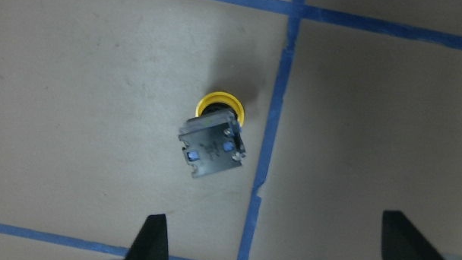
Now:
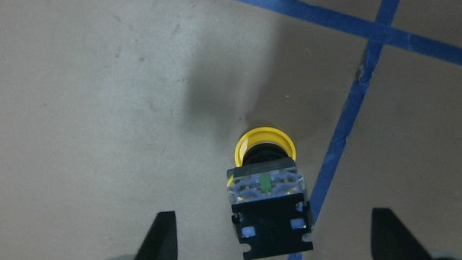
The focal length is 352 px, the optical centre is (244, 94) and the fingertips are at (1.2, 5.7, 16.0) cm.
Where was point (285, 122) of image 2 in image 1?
[233, 87]
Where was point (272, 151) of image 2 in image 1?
[218, 106]
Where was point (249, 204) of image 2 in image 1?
[191, 134]
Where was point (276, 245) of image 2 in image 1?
[215, 166]
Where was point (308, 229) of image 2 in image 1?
[237, 151]
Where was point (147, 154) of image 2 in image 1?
[128, 122]
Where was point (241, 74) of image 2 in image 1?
[194, 51]
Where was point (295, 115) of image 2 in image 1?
[240, 81]
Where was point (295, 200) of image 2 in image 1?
[223, 127]
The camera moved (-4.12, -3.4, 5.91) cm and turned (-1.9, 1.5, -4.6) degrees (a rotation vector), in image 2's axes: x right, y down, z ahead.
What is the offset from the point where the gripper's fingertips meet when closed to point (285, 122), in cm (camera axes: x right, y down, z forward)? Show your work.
Match in image 1: (233, 87)
Lens distortion: small
Without the rotation = (233, 87) rotated by (1.9, -1.5, 4.6) degrees = (225, 74)
Shift in x = 225 - 285 = -60 px
Pixels from centre = 225 - 244 = -19 px
Depth = (focal length × move right - pixels from centre × move ahead) / shift = (352 × (-4.12) - (-19) × 5.91) / (-60) = (-1450.24 - (-112.29)) / (-60) = -1337.95 / (-60) = 22.3 cm
Right of the camera = (x - centre x) × depth / focal length = (285 - 244) × 22.3 / 352 = 2.6 cm
Down from the camera = (y - centre y) × depth / focal length = (122 - 94) × 22.3 / 352 = 1.8 cm
From the fingertips = (right, down, depth) - fingertips = (2.6, 1.8, 22.3) - (1.2, 5.7, 16.0) = (1.4, -3.9, 6.3) cm
Between the fingers? no
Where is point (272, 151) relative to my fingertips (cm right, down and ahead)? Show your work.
Match in image 1: (218, 106)
Lens distortion: small
Without the rotation = (218, 106) rotated by (1.9, -1.5, 4.6) degrees = (208, 92)
Shift in x = 208 - 272 = -64 px
Pixels from centre = 208 - 244 = -36 px
Depth = (focal length × move right - pixels from centre × move ahead) / shift = (352 × (-4.12) - (-36) × 5.91) / (-64) = (-1450.24 - (-212.76)) / (-64) = -1237.48 / (-64) = 19.3 cm
Right of the camera = (x - centre x) × depth / focal length = (272 - 244) × 19.3 / 352 = 1.5 cm
Down from the camera = (y - centre y) × depth / focal length = (151 - 94) × 19.3 / 352 = 3.1 cm
From the fingertips = (right, down, depth) - fingertips = (1.5, 3.1, 19.3) - (1.2, 5.7, 16.0) = (0.3, -2.6, 3.3) cm
Between the fingers? no
